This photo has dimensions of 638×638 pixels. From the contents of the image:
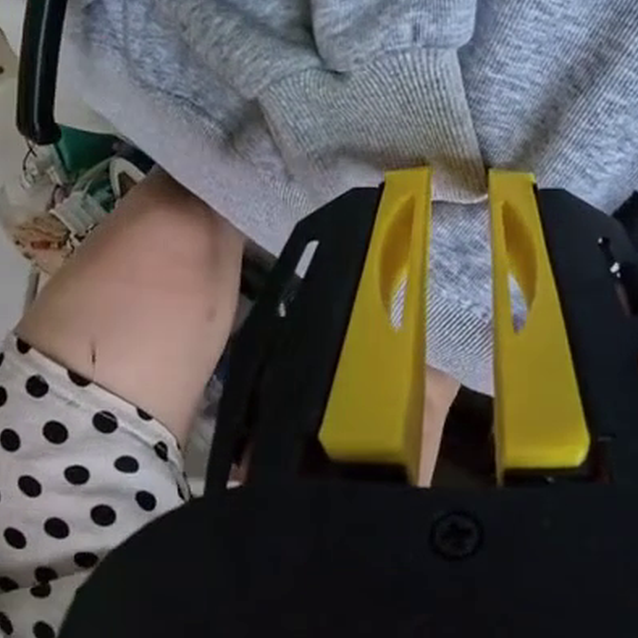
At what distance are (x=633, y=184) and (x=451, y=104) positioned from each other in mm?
76

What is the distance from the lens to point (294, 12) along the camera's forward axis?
158 mm

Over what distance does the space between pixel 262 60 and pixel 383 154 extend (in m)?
0.06

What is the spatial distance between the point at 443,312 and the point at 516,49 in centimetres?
13.5

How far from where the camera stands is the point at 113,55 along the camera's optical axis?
270 millimetres

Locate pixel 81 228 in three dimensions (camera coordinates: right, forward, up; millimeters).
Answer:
(-546, 992, 167)

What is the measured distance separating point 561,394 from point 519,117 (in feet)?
0.39

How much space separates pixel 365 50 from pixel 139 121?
222 millimetres

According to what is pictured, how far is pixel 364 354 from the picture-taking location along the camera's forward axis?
80 millimetres

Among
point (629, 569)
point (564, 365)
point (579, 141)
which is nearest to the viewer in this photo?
point (629, 569)

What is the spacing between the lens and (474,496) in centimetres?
5.5

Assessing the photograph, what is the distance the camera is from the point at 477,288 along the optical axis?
0.21 meters

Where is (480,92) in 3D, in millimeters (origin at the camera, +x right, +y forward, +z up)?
(55, 141, 79)

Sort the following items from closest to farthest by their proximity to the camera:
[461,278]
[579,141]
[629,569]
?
[629,569], [579,141], [461,278]

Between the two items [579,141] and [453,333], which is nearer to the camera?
[579,141]

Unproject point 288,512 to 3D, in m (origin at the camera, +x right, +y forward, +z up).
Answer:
(-0.005, 0.060, -0.025)

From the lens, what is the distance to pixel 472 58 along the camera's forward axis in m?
0.13

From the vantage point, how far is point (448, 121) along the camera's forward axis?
144mm

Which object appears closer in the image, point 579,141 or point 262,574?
point 262,574

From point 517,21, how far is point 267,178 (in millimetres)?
157

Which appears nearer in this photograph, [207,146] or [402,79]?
[402,79]

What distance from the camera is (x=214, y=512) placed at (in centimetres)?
6.2

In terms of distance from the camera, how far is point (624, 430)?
0.06 meters
